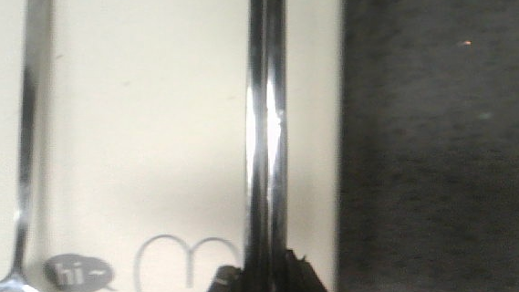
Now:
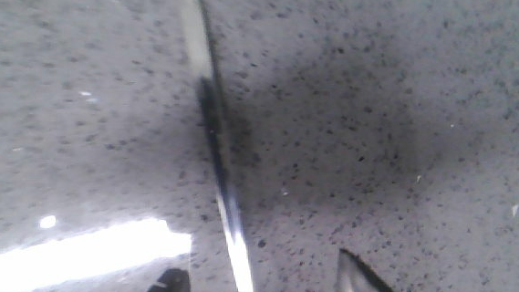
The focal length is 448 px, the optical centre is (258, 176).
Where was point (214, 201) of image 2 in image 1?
out of view
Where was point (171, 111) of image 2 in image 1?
out of view
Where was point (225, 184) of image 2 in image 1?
out of view
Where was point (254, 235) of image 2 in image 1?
out of view
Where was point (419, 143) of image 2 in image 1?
out of view
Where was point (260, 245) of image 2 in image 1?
out of view
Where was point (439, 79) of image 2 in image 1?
out of view
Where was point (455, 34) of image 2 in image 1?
out of view
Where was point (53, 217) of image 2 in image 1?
out of view
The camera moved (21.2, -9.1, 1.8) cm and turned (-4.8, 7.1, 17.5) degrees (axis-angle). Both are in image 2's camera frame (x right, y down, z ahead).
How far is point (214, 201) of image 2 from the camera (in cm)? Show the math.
Match in image 1: out of view, so can't triangulate
Estimated depth ≈ 18.8 cm
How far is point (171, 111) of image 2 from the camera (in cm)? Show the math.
Match in image 1: out of view, so can't triangulate
Estimated depth ≈ 18.1 cm
